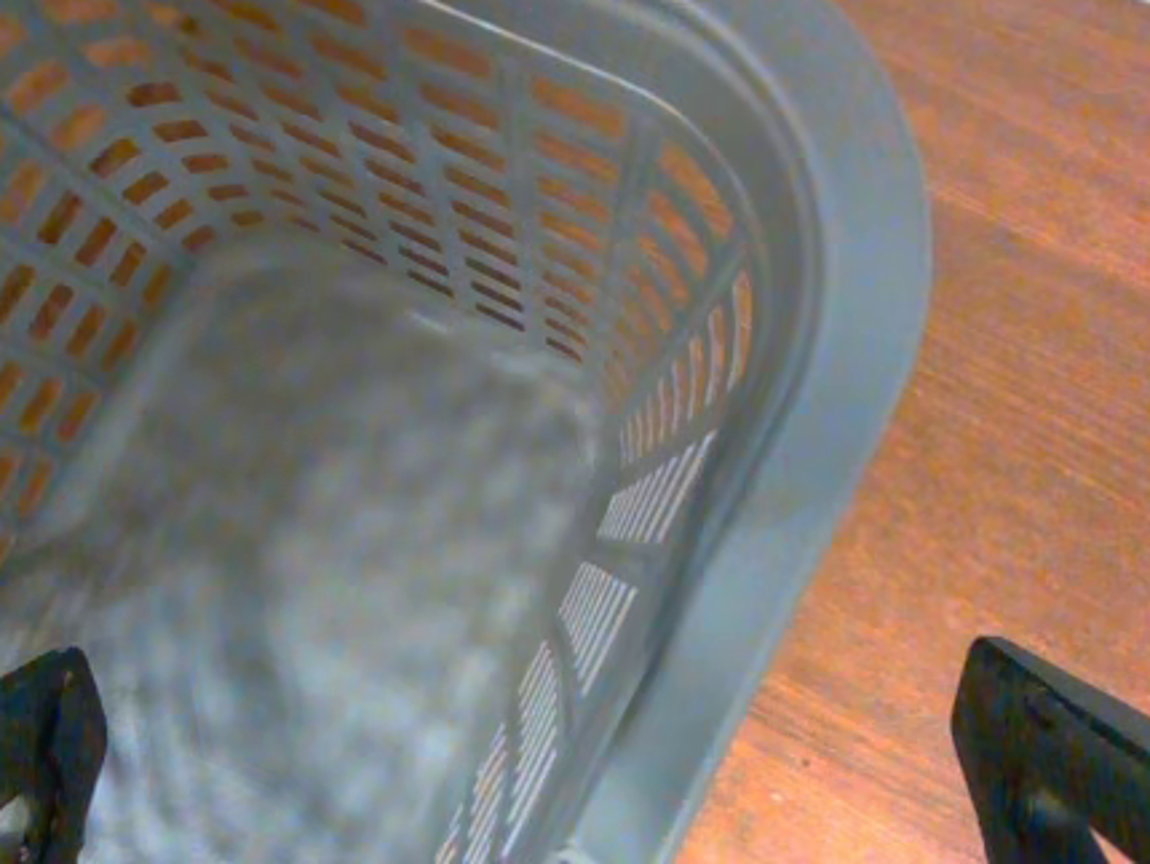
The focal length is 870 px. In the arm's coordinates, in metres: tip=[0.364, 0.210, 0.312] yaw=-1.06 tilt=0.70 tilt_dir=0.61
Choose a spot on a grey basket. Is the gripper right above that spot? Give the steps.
Grey basket: pixel (12, 70)
Where the gripper would land: (592, 620)
Error right in the image ≈ -0.181 m
Error up in the image ≈ 0.174 m
Image right, in the arm's axes = (cos(yaw), sin(yaw)) = (cos(-1.06), sin(-1.06)) = (0.489, -0.872)
Image up, in the arm's axes = (-sin(yaw), cos(yaw)) = (0.872, 0.489)
Move = error right * image right + error up * image up = -0.181 * (0.489, -0.872) + 0.174 * (0.872, 0.489) = (0.063, 0.243) m
New position = tip + move = (0.364, 0.210) + (0.063, 0.243) = (0.427, 0.453) m
Length of the move = sqrt(0.063^2 + 0.243^2) = 0.251 m
Lined up (within 0.02 m)? 0.251 >= 0.02, so no
